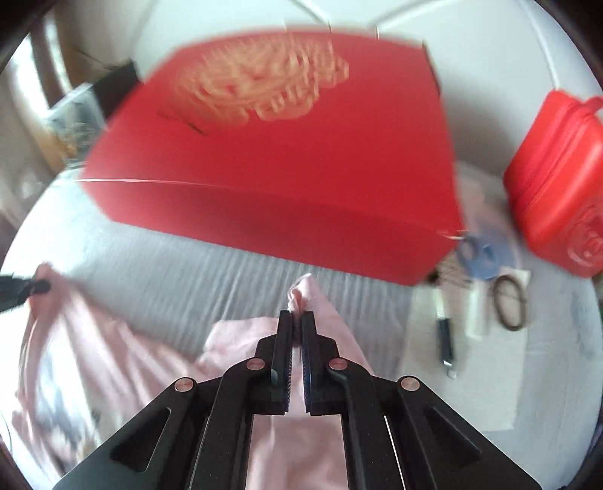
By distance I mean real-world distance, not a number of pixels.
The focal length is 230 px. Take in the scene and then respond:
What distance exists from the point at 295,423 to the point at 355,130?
0.206m

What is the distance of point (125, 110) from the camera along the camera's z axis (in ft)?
0.514

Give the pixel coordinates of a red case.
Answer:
[558,181]

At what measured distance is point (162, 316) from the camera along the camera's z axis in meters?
0.181

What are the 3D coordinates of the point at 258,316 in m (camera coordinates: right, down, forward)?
(-0.032, 0.050, 0.178)

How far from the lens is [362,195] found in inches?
4.80

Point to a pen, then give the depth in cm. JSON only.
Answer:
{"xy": [447, 343], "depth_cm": 15.6}

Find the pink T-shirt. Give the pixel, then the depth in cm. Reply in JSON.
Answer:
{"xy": [242, 338], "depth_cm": 16.3}

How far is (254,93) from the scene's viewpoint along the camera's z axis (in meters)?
0.143

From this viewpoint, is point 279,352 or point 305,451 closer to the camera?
point 279,352

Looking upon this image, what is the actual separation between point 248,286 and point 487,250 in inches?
10.19

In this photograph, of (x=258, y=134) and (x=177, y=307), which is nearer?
(x=258, y=134)

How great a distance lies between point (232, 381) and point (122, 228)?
26.0 centimetres

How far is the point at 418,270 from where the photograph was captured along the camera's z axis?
159mm

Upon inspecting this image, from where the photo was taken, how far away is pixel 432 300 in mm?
177

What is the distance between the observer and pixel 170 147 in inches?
5.44

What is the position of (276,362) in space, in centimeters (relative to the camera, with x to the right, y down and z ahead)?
(-0.8, 3.9, 7.7)

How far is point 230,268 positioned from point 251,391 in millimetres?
147

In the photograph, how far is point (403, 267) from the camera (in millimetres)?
162

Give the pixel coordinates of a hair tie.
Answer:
[509, 302]

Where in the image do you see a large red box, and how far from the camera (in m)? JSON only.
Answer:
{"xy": [286, 151], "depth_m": 0.130}

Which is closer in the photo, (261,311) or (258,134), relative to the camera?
(258,134)
